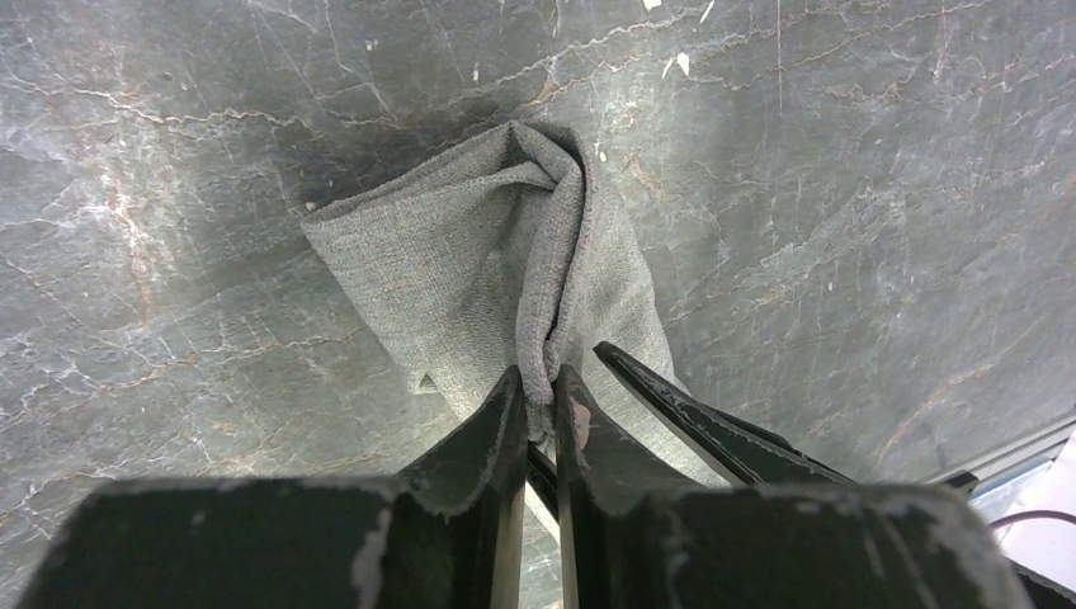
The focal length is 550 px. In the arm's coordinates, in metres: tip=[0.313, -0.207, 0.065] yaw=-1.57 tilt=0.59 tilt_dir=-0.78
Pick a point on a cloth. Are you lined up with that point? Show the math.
Cloth: at (484, 256)
Where the gripper would land: (500, 326)
Error right in the image ≈ -0.005 m
Error up in the image ≈ 0.025 m
Image right, in the arm's axes = (cos(yaw), sin(yaw)) = (cos(-1.57), sin(-1.57)) = (0.001, -1.000)
Image up, in the arm's axes = (-sin(yaw), cos(yaw)) = (1.000, 0.001)
Move = error right × image right + error up × image up = -0.005 × (0.001, -1.000) + 0.025 × (1.000, 0.001) = (0.025, 0.005) m
Target = tip + move = (0.313, -0.207) + (0.025, 0.005) = (0.338, -0.202) m
Distance to move = √(0.025² + 0.005²) = 0.025 m
Lined up (within 0.02 m)? 0.025 ≥ 0.02, so no
